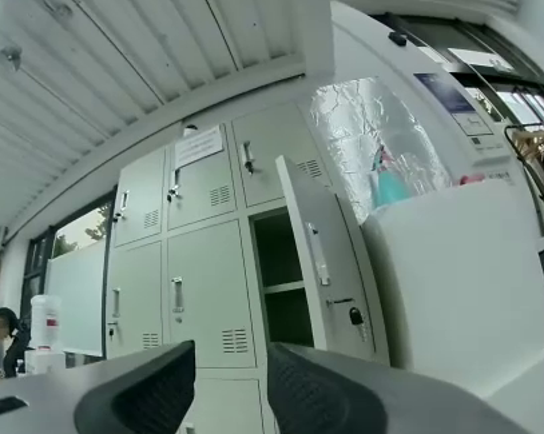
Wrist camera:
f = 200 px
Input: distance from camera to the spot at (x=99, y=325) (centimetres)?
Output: 142.6 centimetres.
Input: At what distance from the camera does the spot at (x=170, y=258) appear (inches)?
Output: Roughly 24.9 inches.
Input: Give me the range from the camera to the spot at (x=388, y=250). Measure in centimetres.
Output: About 48.0 centimetres.
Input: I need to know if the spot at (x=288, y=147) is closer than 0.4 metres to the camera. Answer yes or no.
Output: No
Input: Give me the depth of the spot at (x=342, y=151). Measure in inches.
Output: 30.9 inches or so.
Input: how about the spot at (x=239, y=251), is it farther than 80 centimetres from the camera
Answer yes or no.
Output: No
